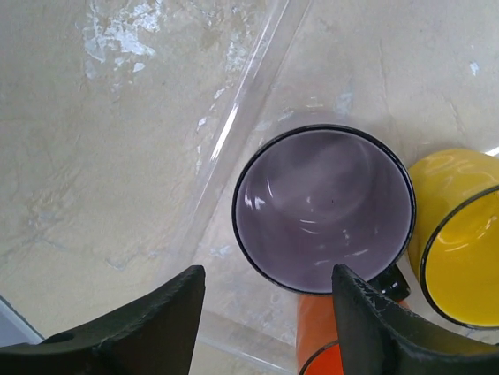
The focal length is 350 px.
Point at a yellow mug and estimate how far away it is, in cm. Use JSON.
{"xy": [487, 245], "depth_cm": 23.8}
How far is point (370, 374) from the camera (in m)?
0.083
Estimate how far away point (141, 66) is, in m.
0.225
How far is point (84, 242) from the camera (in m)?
0.273
